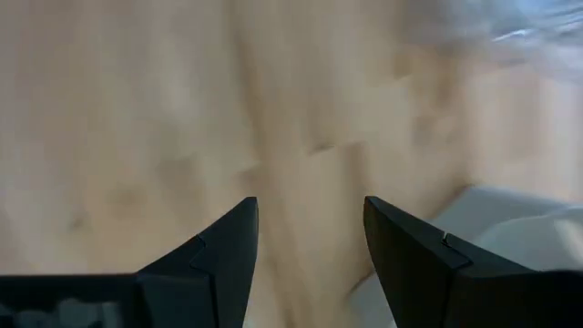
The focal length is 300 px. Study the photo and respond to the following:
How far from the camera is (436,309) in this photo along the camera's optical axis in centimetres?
6.5

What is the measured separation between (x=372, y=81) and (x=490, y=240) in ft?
0.49

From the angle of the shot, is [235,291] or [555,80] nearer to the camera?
[235,291]

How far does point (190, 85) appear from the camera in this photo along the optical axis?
20.8cm

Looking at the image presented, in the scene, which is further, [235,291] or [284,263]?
[284,263]

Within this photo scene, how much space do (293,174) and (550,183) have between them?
0.850 ft

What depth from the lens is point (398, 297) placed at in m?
0.08

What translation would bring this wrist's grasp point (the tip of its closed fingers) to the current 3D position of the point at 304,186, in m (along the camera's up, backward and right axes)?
(-0.001, -0.131, 0.001)

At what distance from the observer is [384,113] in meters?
0.24

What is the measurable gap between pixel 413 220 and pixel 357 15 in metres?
0.19

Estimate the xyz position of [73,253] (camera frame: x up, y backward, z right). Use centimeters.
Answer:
(-6.7, -21.5, -16.0)

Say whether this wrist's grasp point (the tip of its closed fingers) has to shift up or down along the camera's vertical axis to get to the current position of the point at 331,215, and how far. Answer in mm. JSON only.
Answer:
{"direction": "down", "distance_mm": 26}

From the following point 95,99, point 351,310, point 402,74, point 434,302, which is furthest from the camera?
point 351,310

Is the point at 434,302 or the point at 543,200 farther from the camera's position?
the point at 543,200

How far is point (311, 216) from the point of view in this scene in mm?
246

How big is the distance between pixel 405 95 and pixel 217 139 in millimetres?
155

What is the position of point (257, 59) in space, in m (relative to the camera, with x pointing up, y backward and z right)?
(0.074, -0.214, -0.024)

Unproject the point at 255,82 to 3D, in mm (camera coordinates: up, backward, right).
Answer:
(59, -216, -26)

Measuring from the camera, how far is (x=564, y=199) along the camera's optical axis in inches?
11.63

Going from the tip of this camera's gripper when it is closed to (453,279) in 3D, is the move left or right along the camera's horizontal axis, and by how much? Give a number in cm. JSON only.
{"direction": "right", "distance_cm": 2.2}

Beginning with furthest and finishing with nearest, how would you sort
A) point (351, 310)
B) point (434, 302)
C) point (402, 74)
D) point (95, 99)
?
point (351, 310), point (402, 74), point (95, 99), point (434, 302)

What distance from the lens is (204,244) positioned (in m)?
0.07

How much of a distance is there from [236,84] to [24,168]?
0.15 m

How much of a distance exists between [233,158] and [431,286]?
178 millimetres

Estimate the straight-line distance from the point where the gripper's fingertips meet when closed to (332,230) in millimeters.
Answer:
151

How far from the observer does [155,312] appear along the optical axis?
0.121ft

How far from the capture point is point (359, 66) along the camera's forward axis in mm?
229
